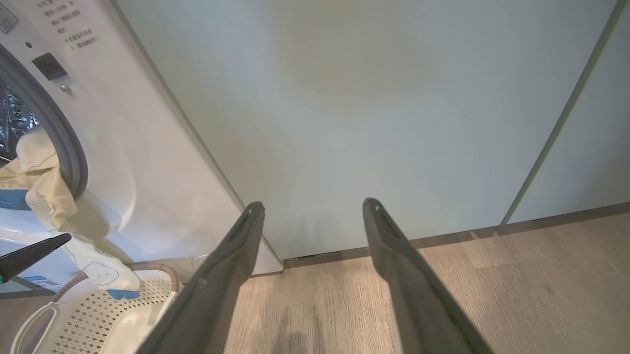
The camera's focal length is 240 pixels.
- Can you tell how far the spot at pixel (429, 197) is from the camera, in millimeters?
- About 362 mm.
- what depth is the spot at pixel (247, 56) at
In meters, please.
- About 0.204 m.
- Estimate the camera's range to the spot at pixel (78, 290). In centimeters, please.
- About 46.2 cm.
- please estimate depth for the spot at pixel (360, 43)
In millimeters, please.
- About 203 mm.
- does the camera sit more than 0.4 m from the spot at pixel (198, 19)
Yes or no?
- No.
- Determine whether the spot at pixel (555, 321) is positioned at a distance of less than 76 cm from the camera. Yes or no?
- Yes.
